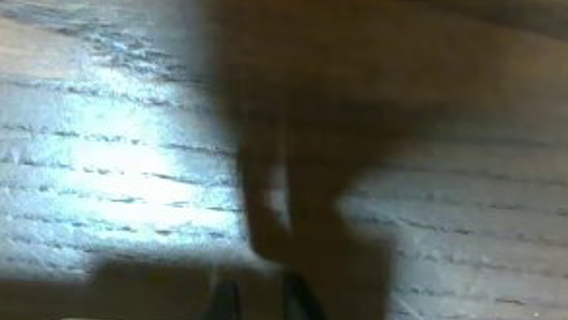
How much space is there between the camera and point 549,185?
10.2 centimetres

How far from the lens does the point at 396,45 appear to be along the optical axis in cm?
9.2

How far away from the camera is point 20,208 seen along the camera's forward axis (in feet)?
0.353

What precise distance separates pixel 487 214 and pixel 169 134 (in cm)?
5.3

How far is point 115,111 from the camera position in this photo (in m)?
0.099

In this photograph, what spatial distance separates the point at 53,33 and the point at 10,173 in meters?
0.027

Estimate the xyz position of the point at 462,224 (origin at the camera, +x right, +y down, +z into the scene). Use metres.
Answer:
(0.029, 0.010, 0.106)

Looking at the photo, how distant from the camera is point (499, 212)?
0.343 feet

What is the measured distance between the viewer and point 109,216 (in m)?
0.108

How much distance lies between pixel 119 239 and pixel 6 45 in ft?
0.125

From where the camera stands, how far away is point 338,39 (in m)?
0.092

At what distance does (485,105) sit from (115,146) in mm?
58

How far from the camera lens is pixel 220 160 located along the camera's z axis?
10.2 cm

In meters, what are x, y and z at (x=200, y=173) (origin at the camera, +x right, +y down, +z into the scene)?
(-0.014, 0.002, 0.103)

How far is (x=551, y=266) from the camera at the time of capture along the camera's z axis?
109 millimetres

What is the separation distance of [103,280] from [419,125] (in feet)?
0.203

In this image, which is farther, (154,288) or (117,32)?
(154,288)

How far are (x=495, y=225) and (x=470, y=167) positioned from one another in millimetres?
12

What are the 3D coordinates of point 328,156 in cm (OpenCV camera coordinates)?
(0.7, -0.1, 10.1)
